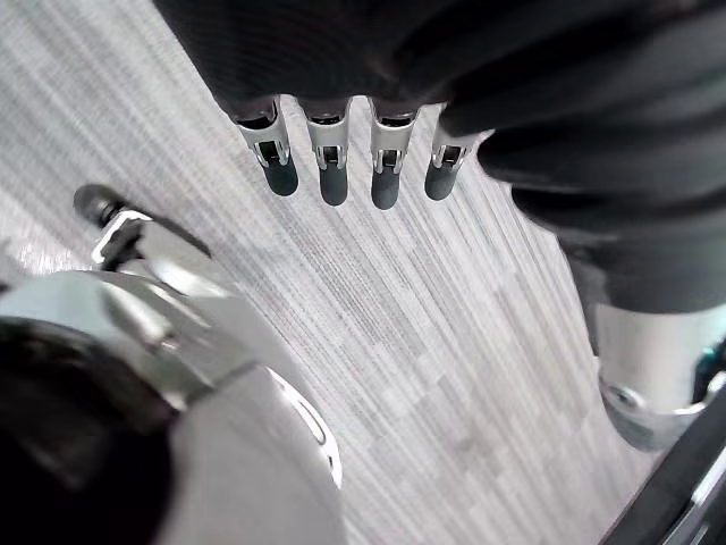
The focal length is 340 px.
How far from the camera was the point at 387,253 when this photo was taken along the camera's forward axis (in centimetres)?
66.7

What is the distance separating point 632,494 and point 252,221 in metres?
1.447

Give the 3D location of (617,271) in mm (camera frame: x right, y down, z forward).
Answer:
(53, -3, 76)

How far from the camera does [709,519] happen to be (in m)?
1.082

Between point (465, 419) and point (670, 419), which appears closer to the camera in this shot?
point (670, 419)

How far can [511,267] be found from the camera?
2.644ft

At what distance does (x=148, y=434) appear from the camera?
0.147m

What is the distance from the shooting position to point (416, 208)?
0.682 m

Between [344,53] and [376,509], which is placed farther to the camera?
[376,509]

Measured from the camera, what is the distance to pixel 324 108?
0.372 ft

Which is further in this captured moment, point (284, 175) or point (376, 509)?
point (376, 509)

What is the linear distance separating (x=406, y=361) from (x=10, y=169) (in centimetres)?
67.5

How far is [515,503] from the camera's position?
91.0 cm

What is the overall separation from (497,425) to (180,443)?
84.2cm

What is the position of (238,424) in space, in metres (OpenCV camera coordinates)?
(-0.072, 0.074, 0.184)

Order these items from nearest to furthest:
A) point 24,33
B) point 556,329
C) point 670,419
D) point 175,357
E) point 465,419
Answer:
point 670,419 < point 175,357 < point 24,33 < point 465,419 < point 556,329

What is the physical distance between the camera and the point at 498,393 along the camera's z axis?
836mm

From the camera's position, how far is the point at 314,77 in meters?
0.075

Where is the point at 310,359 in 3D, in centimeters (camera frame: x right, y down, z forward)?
(-11.6, 13.8, 62.9)

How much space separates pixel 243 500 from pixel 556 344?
0.923 m

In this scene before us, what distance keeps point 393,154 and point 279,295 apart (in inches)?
18.86

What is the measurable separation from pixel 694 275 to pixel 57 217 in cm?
63.0

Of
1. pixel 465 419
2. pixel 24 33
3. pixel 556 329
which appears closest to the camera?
pixel 24 33
